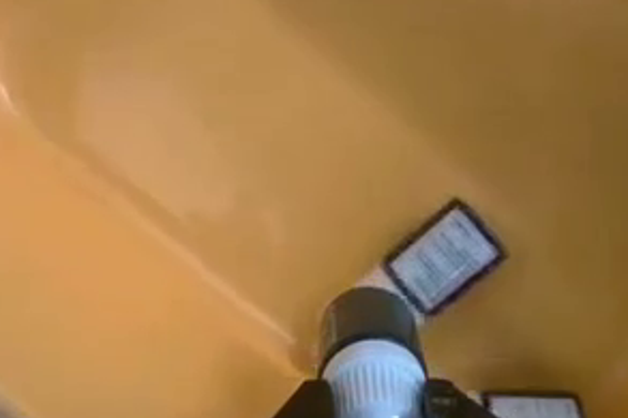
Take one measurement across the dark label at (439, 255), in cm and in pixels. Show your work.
Physical size ≈ 1.8 cm
Endpoints: (419, 232), (468, 288)
Apparent size = √((468 - 419)² + (288 - 232)²) = 74 px
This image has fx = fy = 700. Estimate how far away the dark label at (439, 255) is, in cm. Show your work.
Distance = focal length · physical size / apparent size = 700 · 1.8 / 74 = 17.0 cm
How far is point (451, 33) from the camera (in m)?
0.160
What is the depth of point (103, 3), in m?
0.163
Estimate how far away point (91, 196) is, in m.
0.171
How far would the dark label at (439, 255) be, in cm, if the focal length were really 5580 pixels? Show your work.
Distance = focal length · physical size / apparent size = 5580 · 1.8 / 74 = 135.7 cm
